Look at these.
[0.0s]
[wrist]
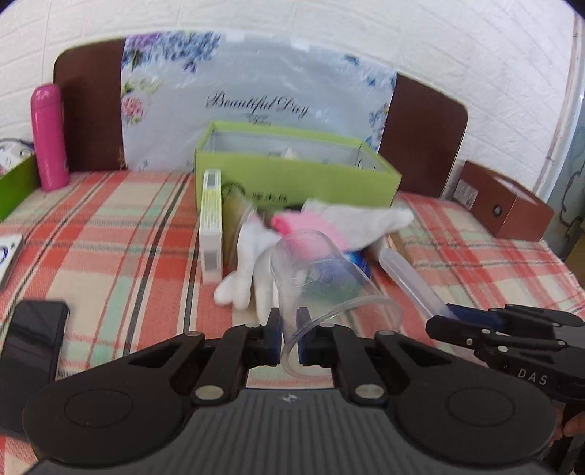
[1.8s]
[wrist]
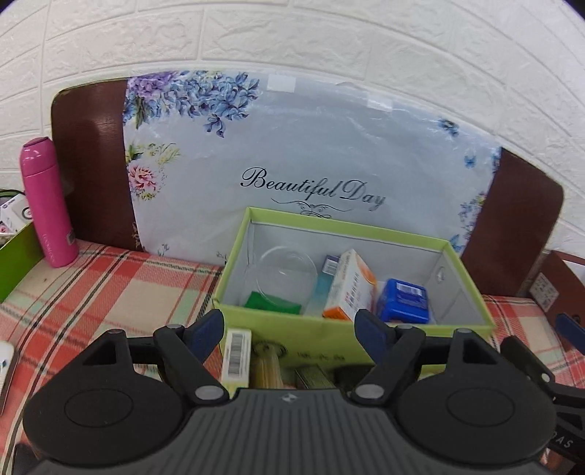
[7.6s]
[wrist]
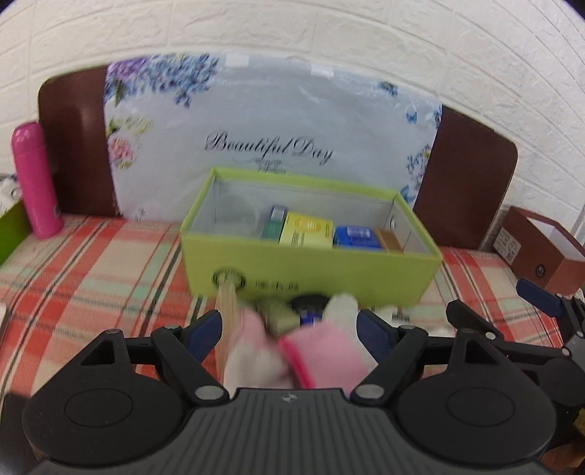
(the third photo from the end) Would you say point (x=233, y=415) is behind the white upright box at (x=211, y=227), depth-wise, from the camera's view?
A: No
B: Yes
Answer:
A
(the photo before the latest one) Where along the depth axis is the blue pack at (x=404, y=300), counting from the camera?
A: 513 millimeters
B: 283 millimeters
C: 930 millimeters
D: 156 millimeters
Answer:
B
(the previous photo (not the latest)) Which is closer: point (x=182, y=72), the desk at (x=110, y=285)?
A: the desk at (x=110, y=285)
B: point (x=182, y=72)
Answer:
B
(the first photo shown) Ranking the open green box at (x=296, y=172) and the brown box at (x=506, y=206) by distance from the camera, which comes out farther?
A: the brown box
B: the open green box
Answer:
A
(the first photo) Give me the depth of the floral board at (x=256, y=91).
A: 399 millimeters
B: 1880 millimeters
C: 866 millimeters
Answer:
A
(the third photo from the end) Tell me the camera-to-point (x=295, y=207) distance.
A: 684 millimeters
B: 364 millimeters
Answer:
B
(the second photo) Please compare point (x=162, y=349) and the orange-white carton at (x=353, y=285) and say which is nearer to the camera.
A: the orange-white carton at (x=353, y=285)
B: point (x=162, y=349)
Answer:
B
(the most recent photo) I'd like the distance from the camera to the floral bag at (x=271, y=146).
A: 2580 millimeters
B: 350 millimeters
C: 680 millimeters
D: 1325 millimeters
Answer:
B
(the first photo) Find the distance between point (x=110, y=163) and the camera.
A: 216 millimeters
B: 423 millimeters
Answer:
B
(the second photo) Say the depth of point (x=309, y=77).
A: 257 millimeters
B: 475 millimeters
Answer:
A
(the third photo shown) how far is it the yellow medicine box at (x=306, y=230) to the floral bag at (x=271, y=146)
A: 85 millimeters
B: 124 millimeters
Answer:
B
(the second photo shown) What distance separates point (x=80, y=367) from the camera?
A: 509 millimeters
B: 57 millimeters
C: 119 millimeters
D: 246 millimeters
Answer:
B
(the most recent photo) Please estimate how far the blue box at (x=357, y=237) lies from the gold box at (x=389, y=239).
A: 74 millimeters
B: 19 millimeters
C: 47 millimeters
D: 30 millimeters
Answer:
A
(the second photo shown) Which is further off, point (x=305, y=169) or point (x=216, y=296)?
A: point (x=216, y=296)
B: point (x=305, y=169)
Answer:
B
